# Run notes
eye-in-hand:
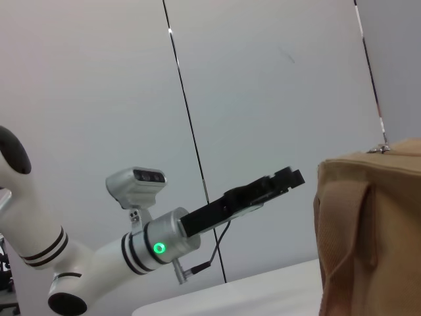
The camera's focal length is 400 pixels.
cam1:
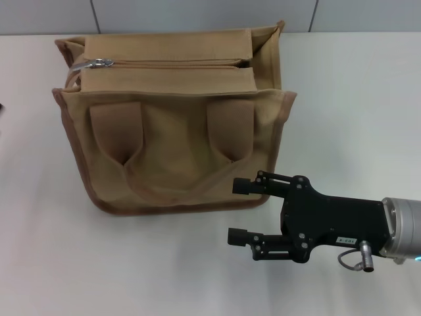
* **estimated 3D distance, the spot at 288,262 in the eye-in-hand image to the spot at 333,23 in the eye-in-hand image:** 52.5 cm.
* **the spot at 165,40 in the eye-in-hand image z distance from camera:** 83.7 cm.
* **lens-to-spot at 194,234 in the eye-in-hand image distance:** 51.4 cm.
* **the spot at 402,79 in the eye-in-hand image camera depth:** 79.6 cm.
